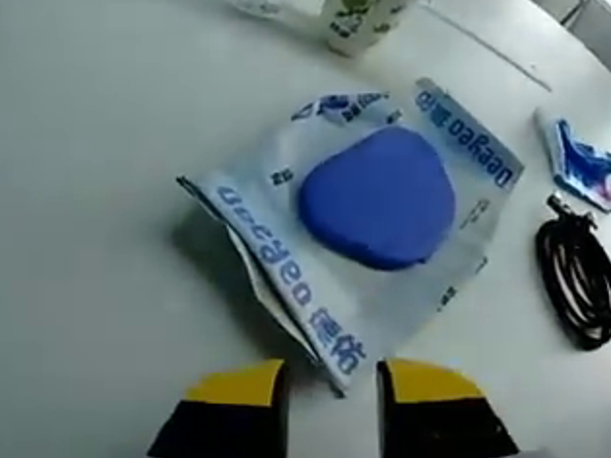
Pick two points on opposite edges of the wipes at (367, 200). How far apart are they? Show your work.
Actual size ≈ 12.7 cm
Edge pixels: (299, 109), (446, 305)
Size in the image = √((446 - 299)² + (305 - 109)²) = 245 px
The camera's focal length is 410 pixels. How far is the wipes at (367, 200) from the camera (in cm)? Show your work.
Depth = focal length · actual size / size in the image = 410 · 12.7 / 245 = 21.3 cm
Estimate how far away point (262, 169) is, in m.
0.186
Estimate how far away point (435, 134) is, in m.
0.271
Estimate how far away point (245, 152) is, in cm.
20.2
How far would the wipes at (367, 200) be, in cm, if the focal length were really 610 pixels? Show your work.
Depth = focal length · actual size / size in the image = 610 · 12.7 / 245 = 31.6 cm
